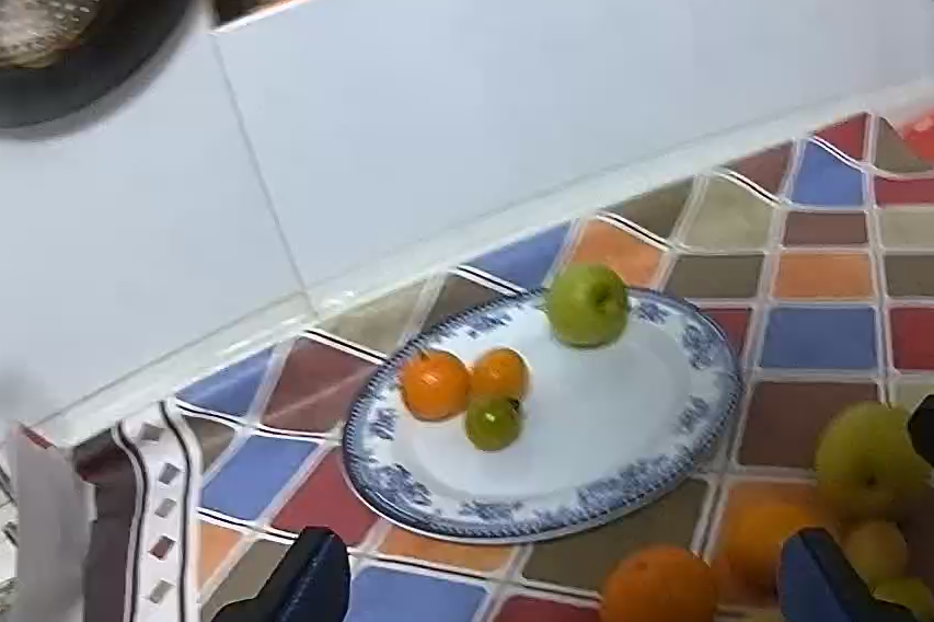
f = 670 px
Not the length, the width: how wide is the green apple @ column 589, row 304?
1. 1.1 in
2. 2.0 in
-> 2
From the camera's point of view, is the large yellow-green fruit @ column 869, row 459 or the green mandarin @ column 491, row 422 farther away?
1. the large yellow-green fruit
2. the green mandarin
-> 2
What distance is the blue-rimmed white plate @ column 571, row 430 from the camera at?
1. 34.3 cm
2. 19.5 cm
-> 1
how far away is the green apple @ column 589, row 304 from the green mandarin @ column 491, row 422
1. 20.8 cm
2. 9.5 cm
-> 2
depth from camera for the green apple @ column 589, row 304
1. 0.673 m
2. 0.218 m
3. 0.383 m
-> 3
